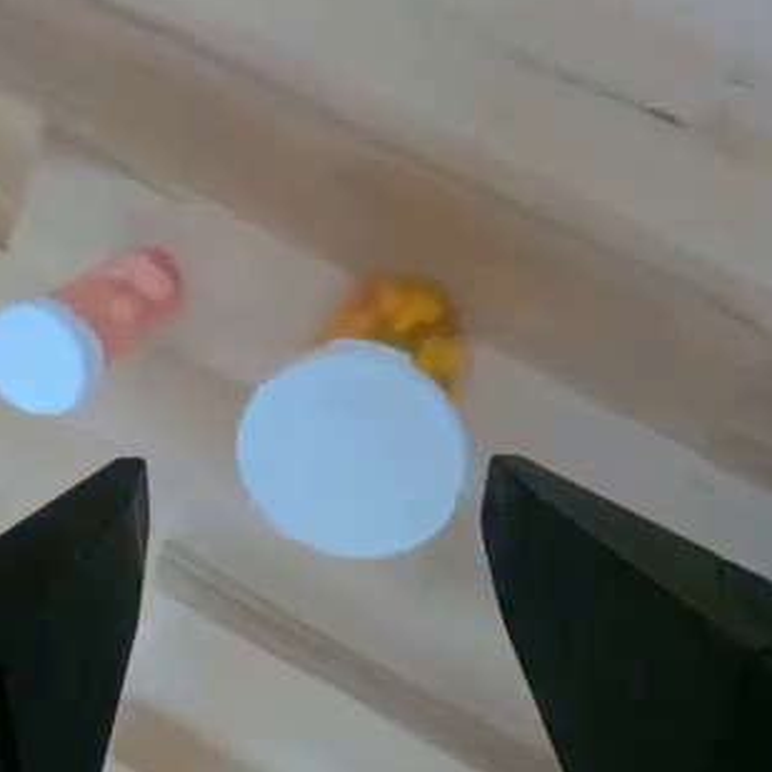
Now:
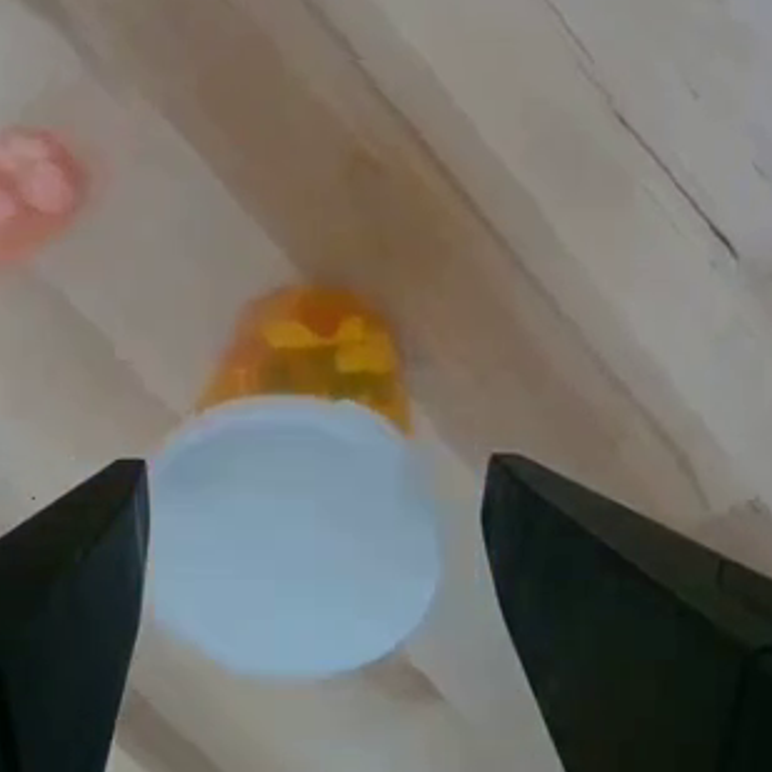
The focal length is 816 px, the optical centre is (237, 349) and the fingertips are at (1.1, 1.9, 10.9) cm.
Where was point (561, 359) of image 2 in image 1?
[574, 260]
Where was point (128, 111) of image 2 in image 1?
[196, 211]
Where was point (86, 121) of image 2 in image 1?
[166, 228]
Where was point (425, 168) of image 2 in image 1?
[400, 159]
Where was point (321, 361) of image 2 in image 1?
[382, 327]
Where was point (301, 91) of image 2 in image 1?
[295, 144]
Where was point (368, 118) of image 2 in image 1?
[343, 142]
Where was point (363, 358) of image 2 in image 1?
[410, 315]
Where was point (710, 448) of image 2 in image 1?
[751, 289]
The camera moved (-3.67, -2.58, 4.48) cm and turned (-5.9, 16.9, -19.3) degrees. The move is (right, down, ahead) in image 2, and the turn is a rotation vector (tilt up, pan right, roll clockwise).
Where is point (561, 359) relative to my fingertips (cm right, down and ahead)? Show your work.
In image 1: (574, 260)
Lens distortion: small
Without the rotation = (574, 260) rotated by (5.9, -16.9, 19.3) degrees = (345, 256)
Parallax in x = 345 - 561 = -216 px
Pixels from centre = 345 - 237 = 108 px
Depth = (focal length * move right - pixels from centre * move ahead) / parallax = (816 * (-3.67) - 108 * 4.48) / (-216) = (-2994.72 - 483.84) / (-216) = -3478.56 / (-216) = 16.1 cm
Right of the camera = (x - centre x) * depth / focal length = (561 - 237) * 16.1 / 816 = 6.4 cm
Down from the camera = (y - centre y) * depth / focal length = (359 - 349) * 16.1 / 816 = 0.2 cm
From the fingertips = (right, down, depth) - fingertips = (6.4, 0.2, 16.1) - (1.1, 1.9, 10.9) = (5.3, -1.7, 5.2) cm
Is that point where the fingertips would close? no
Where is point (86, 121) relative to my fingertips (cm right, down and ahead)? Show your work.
In image 1: (166, 228)
Lens distortion: small
Without the rotation = (166, 228) rotated by (5.9, -16.9, 19.3) degrees = (-26, 70)
Parallax in x = -26 - 86 = -112 px
Pixels from centre = -26 - 237 = -263 px
Depth = (focal length * move right - pixels from centre * move ahead) / parallax = (816 * (-3.67) - (-263) * 4.48) / (-112) = (-2994.72 - (-1178.24)) / (-112) = -1816.48 / (-112) = 16.2 cm
Right of the camera = (x - centre x) * depth / focal length = (86 - 237) * 16.2 / 816 = -3.0 cm
Down from the camera = (y - centre y) * depth / focal length = (121 - 349) * 16.2 / 816 = -4.5 cm
From the fingertips = (right, down, depth) - fingertips = (-3.0, -4.5, 16.2) - (1.1, 1.9, 10.9) = (-4.1, -6.4, 5.3) cm
Is that point where the fingertips would close? no
